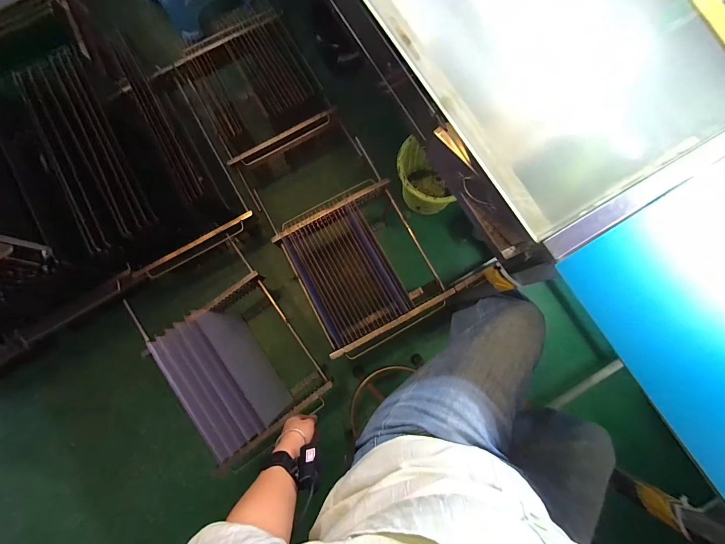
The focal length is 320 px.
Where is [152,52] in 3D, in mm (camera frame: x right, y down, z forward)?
(-988, -1032, 1486)

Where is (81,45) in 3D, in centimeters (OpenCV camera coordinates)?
(-97.6, -78.6, 109.9)

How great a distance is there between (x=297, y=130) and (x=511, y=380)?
97.7 cm

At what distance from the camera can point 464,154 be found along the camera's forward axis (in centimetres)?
51.2

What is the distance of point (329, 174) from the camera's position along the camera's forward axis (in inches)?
52.64

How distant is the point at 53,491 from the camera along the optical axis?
1.17 m

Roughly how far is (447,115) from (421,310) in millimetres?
583

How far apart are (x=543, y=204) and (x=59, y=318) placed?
135.0 centimetres

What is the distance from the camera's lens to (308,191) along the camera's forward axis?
135.0 centimetres

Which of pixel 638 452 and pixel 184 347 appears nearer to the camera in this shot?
pixel 184 347

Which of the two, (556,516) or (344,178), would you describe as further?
(344,178)

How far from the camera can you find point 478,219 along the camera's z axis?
0.59m

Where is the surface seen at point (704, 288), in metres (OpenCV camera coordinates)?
(0.901, 0.044, 0.832)

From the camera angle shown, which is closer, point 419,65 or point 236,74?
point 419,65

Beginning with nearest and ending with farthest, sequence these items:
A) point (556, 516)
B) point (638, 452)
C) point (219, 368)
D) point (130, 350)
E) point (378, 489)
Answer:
point (378, 489), point (556, 516), point (219, 368), point (638, 452), point (130, 350)

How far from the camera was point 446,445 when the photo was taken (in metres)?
0.43

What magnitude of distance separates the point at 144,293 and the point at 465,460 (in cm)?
107.5

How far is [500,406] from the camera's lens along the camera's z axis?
1.665 ft

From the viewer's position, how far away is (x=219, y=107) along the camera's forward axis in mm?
1032

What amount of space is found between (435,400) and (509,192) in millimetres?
335

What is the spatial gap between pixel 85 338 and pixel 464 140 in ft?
4.81

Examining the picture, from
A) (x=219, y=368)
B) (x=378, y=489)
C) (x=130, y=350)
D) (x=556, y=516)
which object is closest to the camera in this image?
(x=378, y=489)

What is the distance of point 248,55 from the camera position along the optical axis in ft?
3.40
